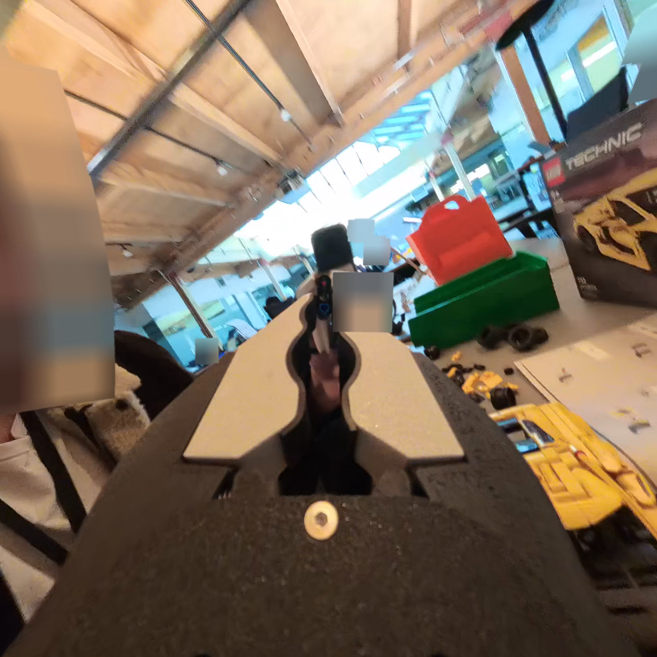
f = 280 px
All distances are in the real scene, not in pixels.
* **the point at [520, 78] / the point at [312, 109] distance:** 10.3 ft.
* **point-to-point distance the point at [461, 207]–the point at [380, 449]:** 3.9 ft.
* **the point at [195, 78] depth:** 9.5 ft.
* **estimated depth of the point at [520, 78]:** 13.9 ft.
